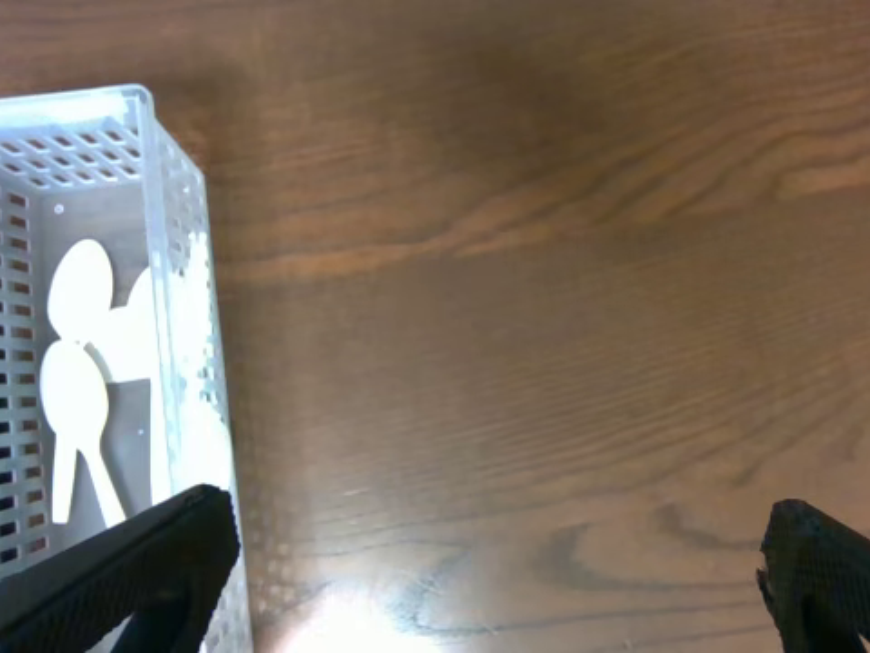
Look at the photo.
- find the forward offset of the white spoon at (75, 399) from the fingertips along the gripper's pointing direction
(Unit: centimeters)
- 22.2 centimeters
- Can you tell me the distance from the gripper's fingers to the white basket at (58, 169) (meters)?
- 0.378 meters
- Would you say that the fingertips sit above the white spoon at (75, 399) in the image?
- no
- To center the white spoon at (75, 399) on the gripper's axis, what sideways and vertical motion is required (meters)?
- left by 0.250 meters, down by 0.113 meters
